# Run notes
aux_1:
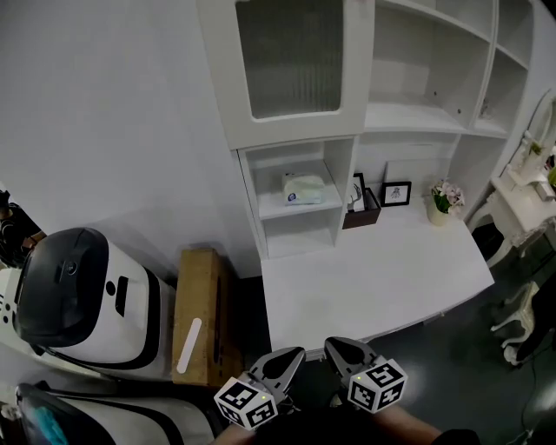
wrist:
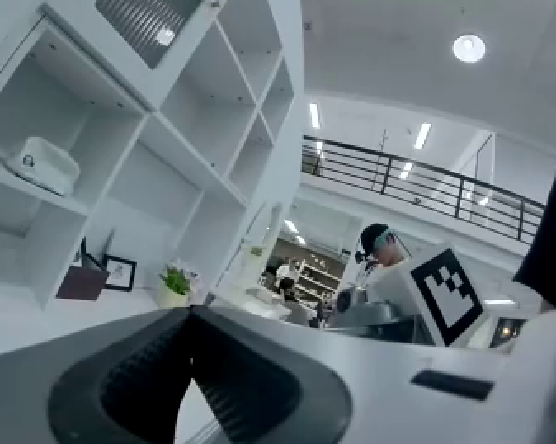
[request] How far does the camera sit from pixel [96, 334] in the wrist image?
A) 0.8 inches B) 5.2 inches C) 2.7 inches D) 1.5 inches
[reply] C)
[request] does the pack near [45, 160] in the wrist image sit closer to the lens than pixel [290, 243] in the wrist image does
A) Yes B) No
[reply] A)
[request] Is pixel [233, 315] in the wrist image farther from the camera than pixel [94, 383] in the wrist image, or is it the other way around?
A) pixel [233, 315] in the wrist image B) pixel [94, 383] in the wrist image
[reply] A)
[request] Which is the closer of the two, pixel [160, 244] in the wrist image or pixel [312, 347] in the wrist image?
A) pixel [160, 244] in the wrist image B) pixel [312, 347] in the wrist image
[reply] B)
